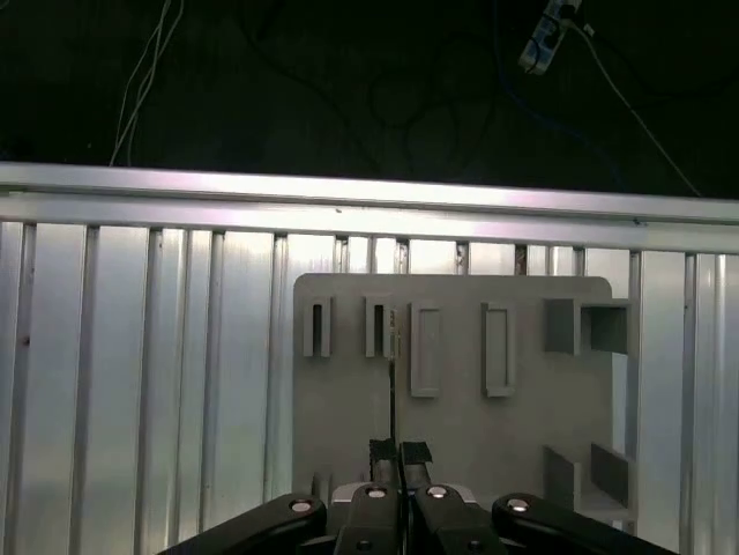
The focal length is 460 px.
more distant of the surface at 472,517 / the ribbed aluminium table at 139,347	the ribbed aluminium table at 139,347
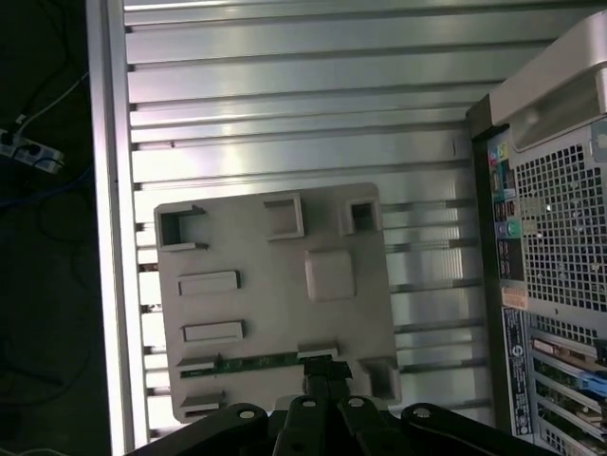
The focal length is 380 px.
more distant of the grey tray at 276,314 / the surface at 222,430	the grey tray at 276,314
